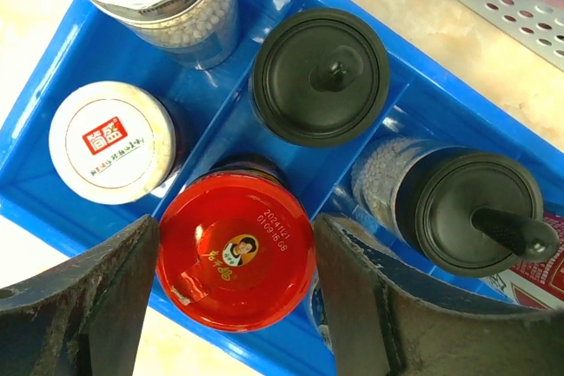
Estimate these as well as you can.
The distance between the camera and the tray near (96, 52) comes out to 0.217 meters.
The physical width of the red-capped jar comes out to 0.062 meters.
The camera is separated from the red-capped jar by 0.142 meters.
